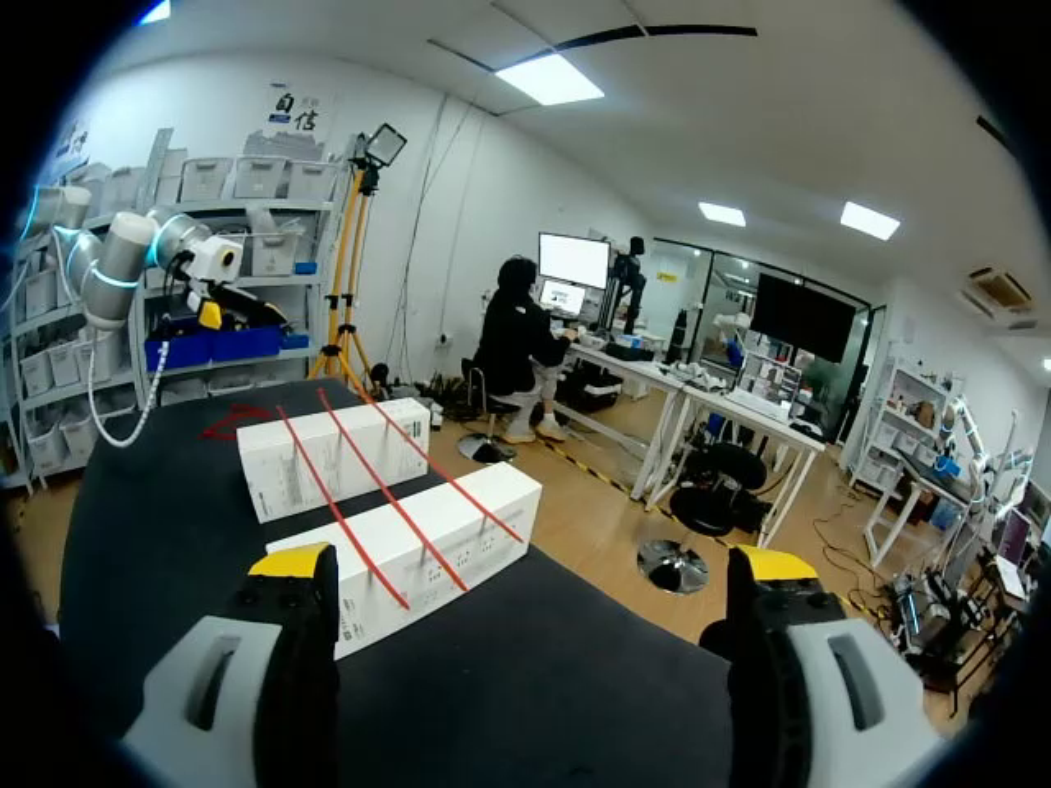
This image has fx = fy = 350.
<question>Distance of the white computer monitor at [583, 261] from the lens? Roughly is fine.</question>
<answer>Approx. 235 centimetres</answer>
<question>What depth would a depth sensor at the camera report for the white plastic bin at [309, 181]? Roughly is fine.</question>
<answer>Approx. 129 centimetres</answer>
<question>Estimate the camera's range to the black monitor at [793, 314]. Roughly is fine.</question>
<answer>Approx. 149 centimetres</answer>
